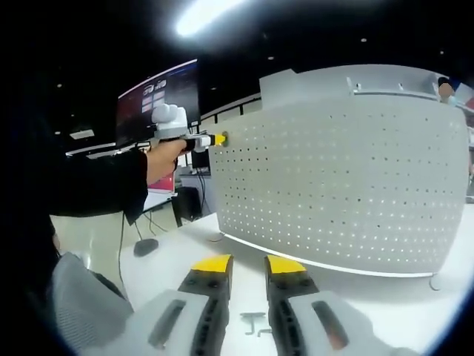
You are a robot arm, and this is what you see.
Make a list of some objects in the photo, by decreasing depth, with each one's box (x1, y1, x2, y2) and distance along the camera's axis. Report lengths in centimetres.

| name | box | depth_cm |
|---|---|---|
| large black monitor | [116, 59, 201, 147] | 58.6 |
| black computer mouse | [133, 239, 158, 257] | 40.9 |

